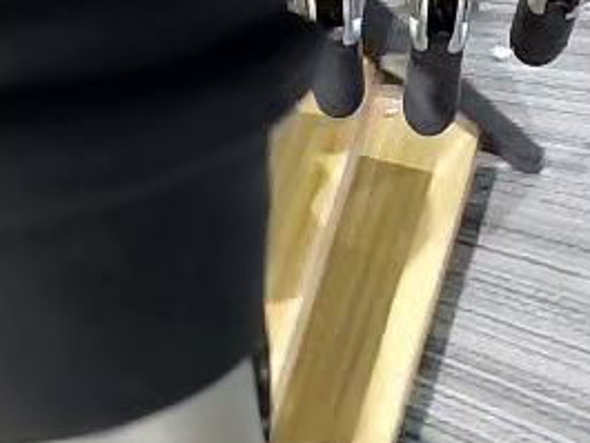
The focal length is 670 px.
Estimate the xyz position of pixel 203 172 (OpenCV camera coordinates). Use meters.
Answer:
(-0.007, -0.004, 0.051)

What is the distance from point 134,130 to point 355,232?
1.772ft

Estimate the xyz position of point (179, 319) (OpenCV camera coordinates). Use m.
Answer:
(-0.009, 0.007, 0.055)

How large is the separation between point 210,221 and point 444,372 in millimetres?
608

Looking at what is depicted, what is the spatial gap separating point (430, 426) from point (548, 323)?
5.77 inches

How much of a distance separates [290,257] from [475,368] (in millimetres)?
281

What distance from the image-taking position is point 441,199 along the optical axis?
1.793 feet

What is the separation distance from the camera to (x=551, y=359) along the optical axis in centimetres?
57.0

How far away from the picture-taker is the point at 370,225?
1.887 feet

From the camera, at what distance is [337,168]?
413mm

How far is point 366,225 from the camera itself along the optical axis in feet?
1.895

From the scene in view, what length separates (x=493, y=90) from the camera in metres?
0.631

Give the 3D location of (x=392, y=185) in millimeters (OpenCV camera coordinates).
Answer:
(84, -31, 568)

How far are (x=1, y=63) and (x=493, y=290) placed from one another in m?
0.605

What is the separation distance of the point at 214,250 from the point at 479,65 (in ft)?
2.096

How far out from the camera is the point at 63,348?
5.2 cm

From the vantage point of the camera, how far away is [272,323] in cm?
41.7

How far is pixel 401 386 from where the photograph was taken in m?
0.553
